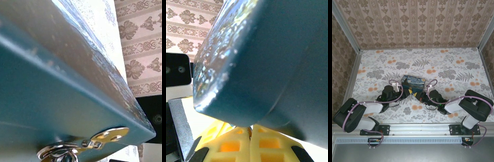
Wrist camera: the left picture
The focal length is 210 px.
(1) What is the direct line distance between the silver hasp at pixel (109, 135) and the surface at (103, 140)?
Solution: About 0.4 cm
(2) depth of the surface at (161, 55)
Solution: About 71.3 cm
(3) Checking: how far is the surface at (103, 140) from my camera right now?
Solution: About 8.9 cm
